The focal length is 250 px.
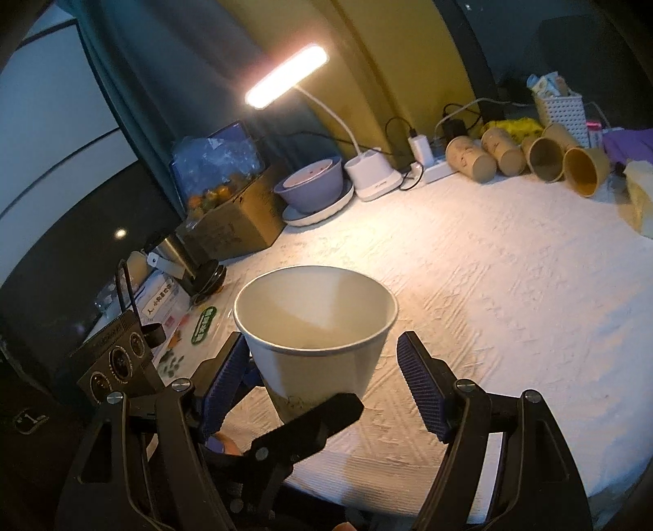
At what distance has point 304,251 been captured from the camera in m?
0.444

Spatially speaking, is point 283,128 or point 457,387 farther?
point 283,128

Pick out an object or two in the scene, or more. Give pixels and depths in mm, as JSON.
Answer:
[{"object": "desk lamp", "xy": [286, 75], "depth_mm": 308}]

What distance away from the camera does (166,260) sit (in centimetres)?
45.7

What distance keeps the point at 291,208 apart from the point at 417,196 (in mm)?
298

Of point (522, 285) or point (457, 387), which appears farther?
point (522, 285)

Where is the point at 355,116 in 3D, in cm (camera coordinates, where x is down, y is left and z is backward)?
(-30.9, -6.6, -44.7)

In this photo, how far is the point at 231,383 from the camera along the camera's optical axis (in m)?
0.089

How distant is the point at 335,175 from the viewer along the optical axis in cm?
48.5

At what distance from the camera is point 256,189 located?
19.97 inches

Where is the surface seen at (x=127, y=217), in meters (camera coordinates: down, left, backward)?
(-0.124, 0.483, -0.473)

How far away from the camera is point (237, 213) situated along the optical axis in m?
0.478

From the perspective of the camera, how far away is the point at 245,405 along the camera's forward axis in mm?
243

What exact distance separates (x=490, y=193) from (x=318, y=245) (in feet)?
1.003

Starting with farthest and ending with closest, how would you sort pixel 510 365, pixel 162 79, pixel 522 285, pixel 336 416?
pixel 162 79 → pixel 522 285 → pixel 510 365 → pixel 336 416

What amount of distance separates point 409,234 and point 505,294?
0.573 feet

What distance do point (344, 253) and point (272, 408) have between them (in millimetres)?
243

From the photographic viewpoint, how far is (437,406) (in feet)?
0.220
